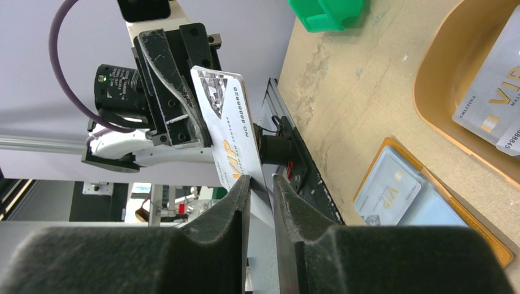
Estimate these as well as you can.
Q: The tan tray @ (471, 26) - right of the hand or not?
A: yep
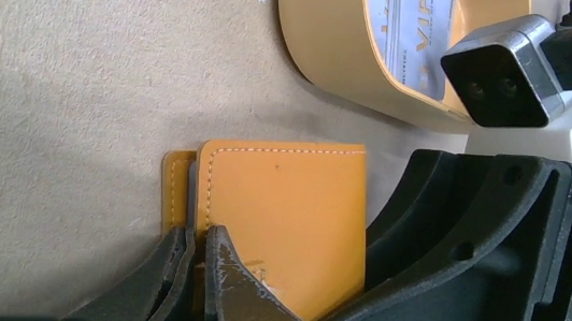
Q: The tan oval tray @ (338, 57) - right of the hand or not?
A: yep
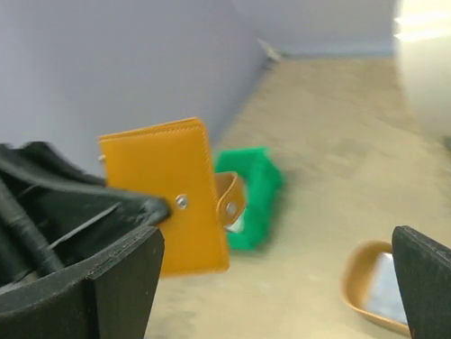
Q: The card holder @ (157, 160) - right of the hand or not?
A: nope
